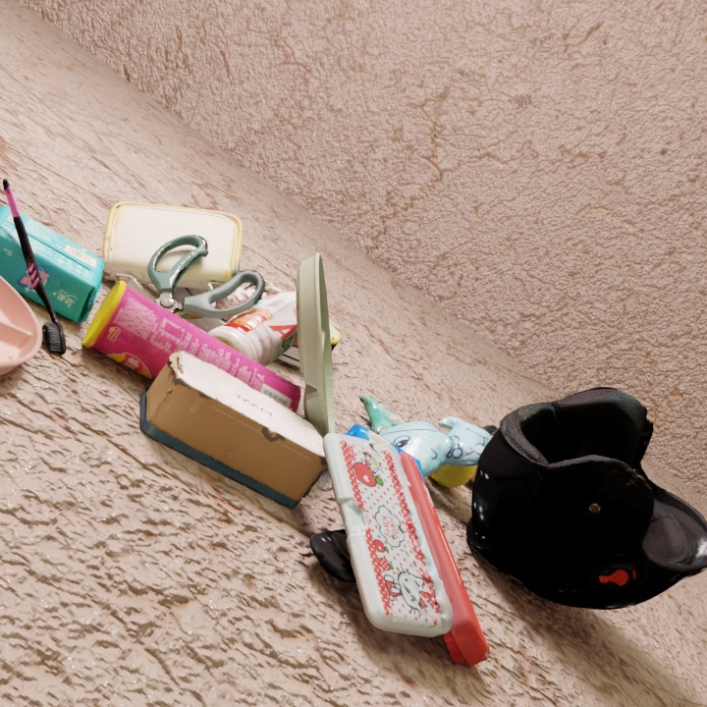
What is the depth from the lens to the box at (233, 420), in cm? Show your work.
Edge pixels: (151, 383), (323, 472)
True span parallel to the image plane ≈ 17.7 cm
Span in pixels = √((323 - 151)² + (472 - 383)²) = 194 px
Focal length ≈ 900 px
Distance from the camera = focal length × true span / span in pixels = 900 × 17.7 / 194 = 82.1 cm
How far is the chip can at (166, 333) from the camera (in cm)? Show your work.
Edge pixels: (105, 296), (297, 411)
True span parallel to the image plane ≈ 22.0 cm
Span in pixels = √((297 - 105)² + (411 - 296)²) = 224 px
Distance from the camera = focal length × true span / span in pixels = 900 × 22.0 / 224 = 88.4 cm
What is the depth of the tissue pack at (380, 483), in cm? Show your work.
Edge pixels: (355, 425), (355, 535)
True span parallel to the image plane ≈ 11.8 cm
Span in pixels = 535 - 425 = 110 px
Distance from the camera = focal length × true span / span in pixels = 900 × 11.8 / 110 = 96.5 cm
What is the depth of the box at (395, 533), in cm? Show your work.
Edge pixels: (366, 430), (457, 663)
True span parallel to the image plane ≈ 21.9 cm
Span in pixels = √((457 - 366)² + (663 - 430)²) = 250 px
Distance from the camera = focal length × true span / span in pixels = 900 × 21.9 / 250 = 78.8 cm
